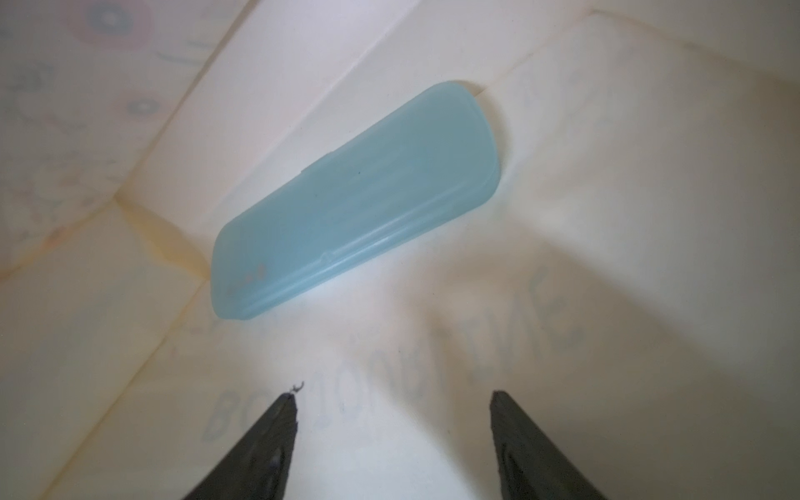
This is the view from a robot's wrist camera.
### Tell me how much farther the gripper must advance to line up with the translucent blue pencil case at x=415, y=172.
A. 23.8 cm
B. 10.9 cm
B.

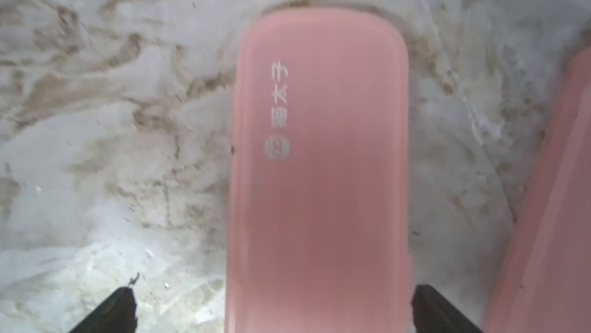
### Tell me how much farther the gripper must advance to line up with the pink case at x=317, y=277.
1.9 cm

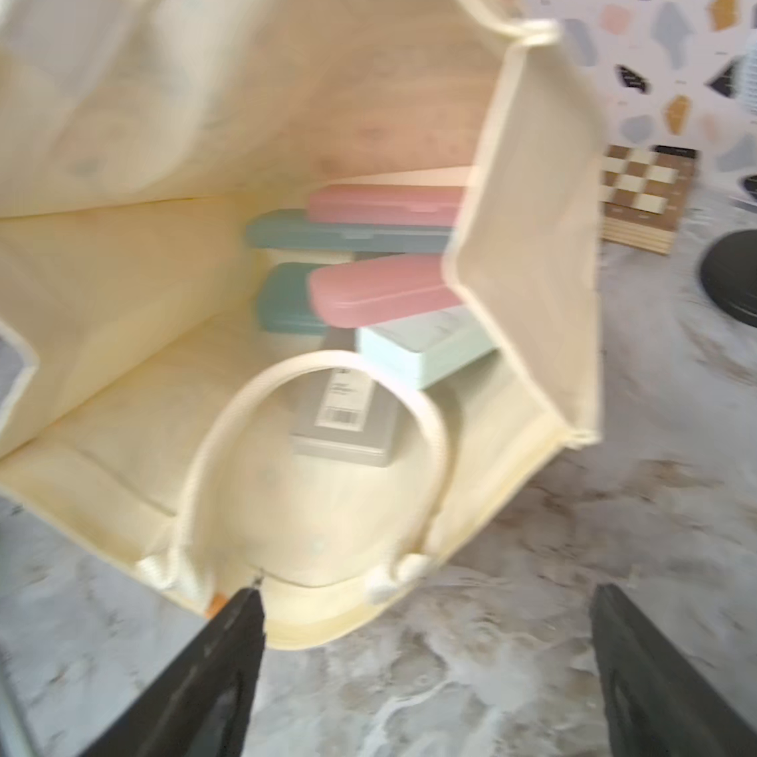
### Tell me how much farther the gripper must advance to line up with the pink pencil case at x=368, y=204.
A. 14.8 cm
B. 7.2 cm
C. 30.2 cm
C.

